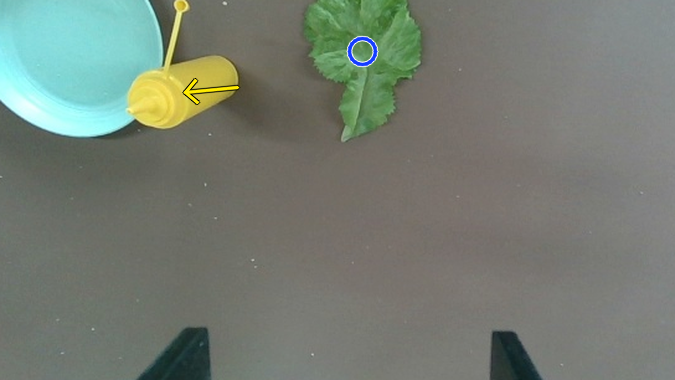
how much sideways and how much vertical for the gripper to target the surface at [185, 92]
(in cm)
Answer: 14.8cm to the left, then 9.4cm up.
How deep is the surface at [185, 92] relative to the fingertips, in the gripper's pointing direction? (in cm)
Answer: Roughly 23.3cm.
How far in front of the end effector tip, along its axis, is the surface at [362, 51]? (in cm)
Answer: Roughly 35.2cm.
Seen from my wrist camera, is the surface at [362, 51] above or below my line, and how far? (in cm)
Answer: 14.0cm up.
